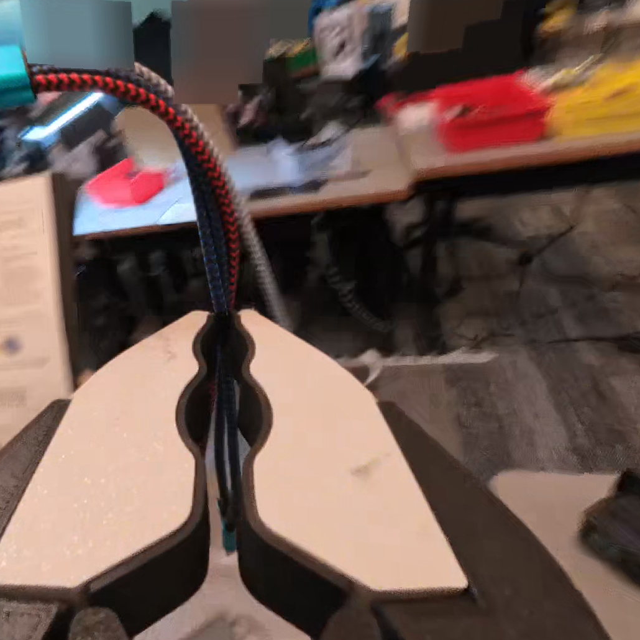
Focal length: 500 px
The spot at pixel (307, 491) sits 0.08 m from the camera.
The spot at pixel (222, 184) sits 0.12 m from the camera.
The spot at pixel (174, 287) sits 2.58 m from the camera.
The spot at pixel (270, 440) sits 0.09 m from the camera.
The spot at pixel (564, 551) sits 0.61 m from the camera.
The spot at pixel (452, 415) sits 1.79 m from the camera.
